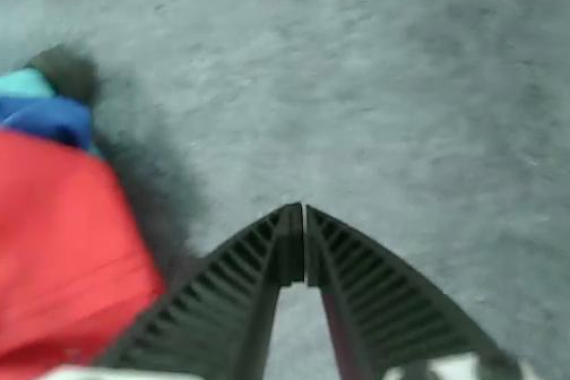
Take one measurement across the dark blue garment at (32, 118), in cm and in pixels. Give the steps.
True span ≈ 1.7 cm
Edge pixels: (29, 133), (38, 97)
Span in the image = √((38 − 29)² + (133 − 97)²) = 37 px
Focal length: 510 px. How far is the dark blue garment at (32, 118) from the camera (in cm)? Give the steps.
Depth = focal length × true span ÷ span in the image = 510 × 1.7 ÷ 37 = 23.4 cm
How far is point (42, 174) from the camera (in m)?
0.216
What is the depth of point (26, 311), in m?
0.203
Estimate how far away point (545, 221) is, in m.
0.270
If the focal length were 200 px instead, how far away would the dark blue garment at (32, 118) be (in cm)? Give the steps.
Depth = focal length × true span ÷ span in the image = 200 × 1.7 ÷ 37 = 9.2 cm
